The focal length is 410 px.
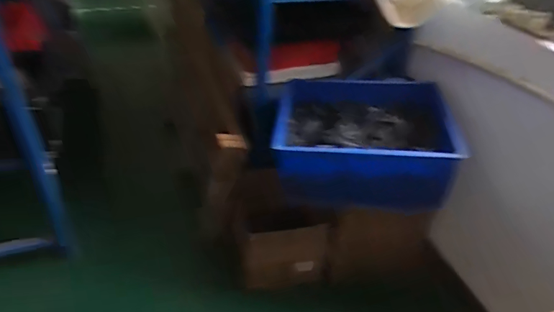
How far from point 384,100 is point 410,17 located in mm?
321

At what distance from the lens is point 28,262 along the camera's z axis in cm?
140.2

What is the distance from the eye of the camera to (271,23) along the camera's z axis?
4.509ft

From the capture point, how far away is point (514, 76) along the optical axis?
1.190 meters

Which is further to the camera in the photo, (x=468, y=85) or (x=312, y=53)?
(x=312, y=53)

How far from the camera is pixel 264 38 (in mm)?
1462

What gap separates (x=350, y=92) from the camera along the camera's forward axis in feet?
4.820

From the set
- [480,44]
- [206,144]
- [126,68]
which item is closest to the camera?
[480,44]

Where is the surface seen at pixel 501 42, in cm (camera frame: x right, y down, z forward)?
(64.4, -32.5, 116.1)

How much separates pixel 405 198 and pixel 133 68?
3.974 feet

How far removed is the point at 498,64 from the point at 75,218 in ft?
5.299

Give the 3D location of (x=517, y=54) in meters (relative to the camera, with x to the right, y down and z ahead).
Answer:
(0.680, -0.288, 1.145)

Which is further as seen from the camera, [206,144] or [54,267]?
[206,144]

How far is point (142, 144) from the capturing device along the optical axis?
1924 mm

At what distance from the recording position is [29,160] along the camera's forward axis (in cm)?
136.1

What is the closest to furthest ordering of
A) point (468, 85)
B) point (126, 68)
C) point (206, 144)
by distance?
point (468, 85) → point (126, 68) → point (206, 144)

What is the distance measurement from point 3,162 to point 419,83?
139.7 centimetres

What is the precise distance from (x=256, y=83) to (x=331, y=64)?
0.303 metres

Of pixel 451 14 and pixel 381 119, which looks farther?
pixel 381 119

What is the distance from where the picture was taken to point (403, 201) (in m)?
1.260

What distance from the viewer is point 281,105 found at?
136.8cm

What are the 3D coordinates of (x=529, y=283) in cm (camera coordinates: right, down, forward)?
(82.8, 41.8, 132.7)

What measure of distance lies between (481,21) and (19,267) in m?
1.661
